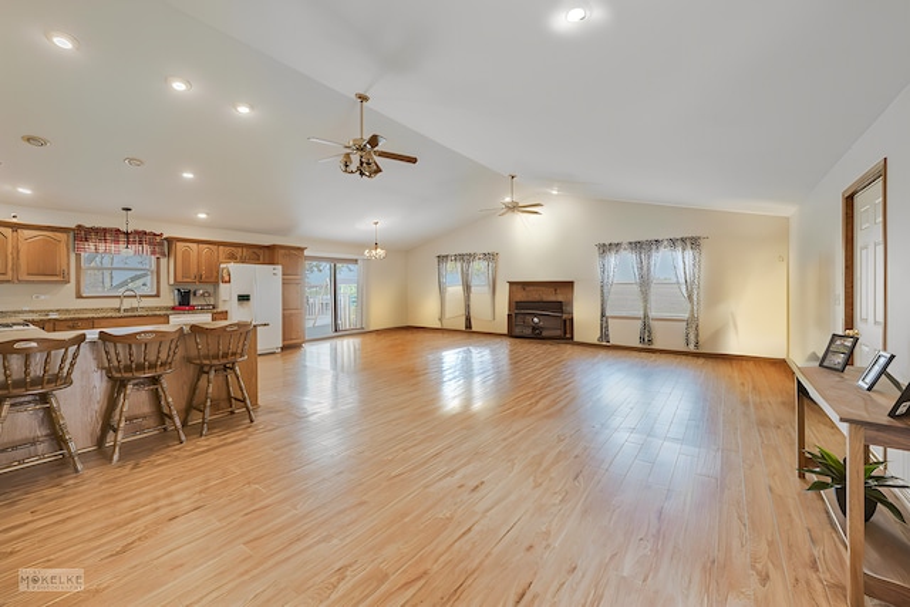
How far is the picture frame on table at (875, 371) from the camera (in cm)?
169.2
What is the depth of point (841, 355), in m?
2.131
